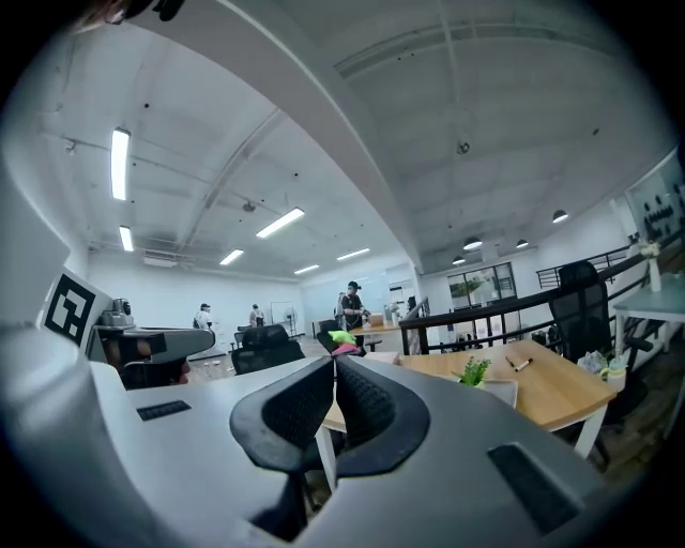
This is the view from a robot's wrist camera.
How far from the camera would you say the point at 370,239 is, in centimetres? Digits only. 608
The potted flower at 472,369 and the point at 332,237: which one is nearer to the camera? potted flower at 472,369
Could you check if the point at 472,211 is closer to the camera than 300 cm? no
